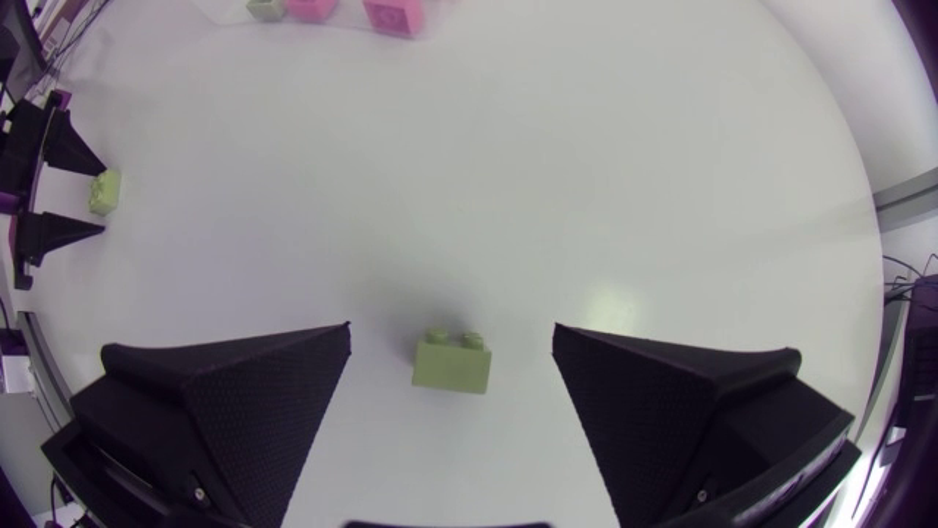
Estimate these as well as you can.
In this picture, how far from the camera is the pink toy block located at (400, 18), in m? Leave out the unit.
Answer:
0.171
